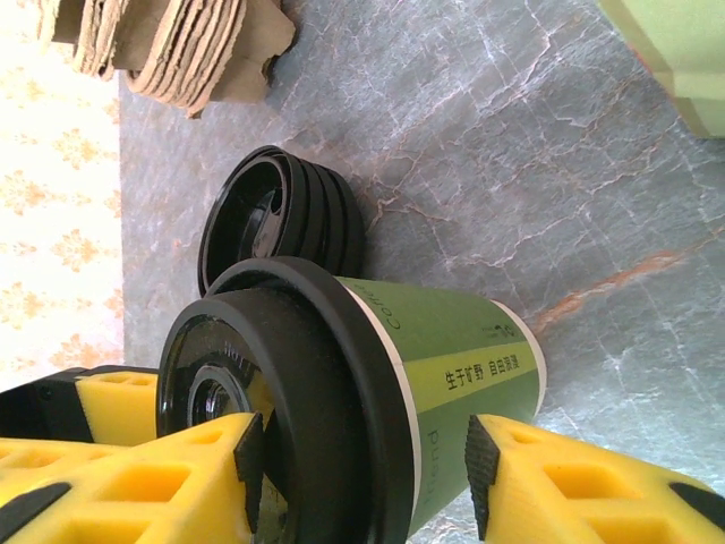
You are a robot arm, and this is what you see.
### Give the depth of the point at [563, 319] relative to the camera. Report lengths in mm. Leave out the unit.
167

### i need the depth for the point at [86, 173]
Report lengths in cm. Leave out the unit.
60.9

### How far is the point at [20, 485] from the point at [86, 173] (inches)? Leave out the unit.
24.6

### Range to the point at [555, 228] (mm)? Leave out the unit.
170

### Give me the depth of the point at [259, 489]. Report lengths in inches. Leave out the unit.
3.5

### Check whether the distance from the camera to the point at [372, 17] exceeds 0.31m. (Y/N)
N.

